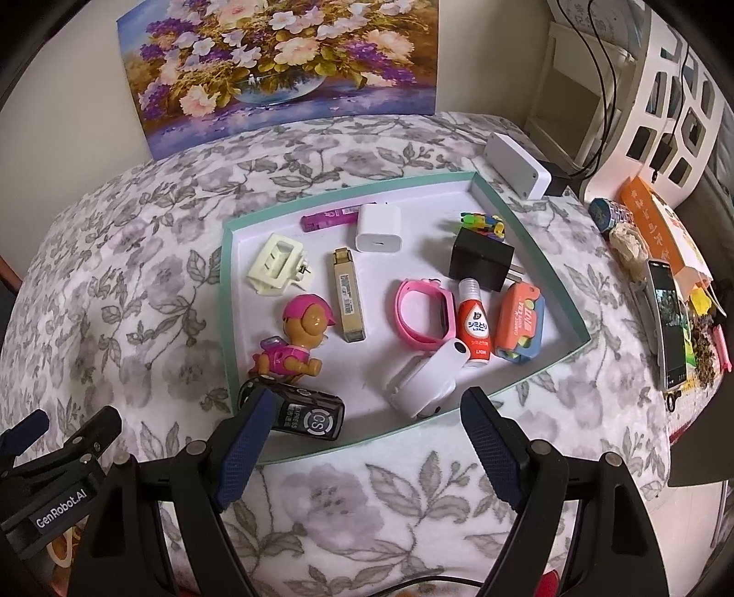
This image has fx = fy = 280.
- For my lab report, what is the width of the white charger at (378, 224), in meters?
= 0.039
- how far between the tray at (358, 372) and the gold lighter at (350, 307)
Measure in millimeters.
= 49
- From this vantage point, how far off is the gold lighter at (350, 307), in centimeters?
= 21.4
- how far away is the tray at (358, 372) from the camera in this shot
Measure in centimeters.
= 21.3
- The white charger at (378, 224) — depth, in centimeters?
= 24.6
